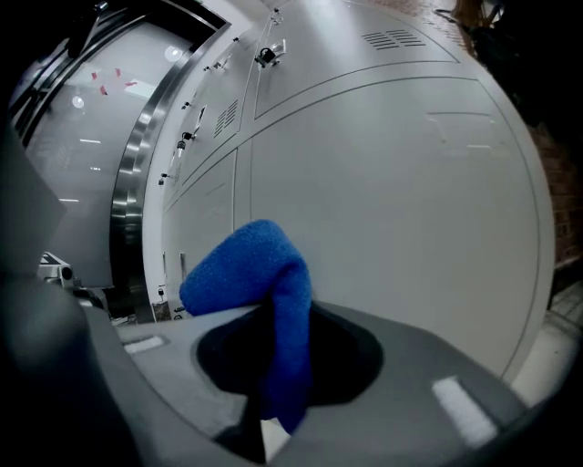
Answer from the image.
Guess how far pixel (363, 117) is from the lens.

About 0.086 m.

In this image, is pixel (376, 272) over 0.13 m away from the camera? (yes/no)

No.

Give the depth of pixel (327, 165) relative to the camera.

About 0.103 m.

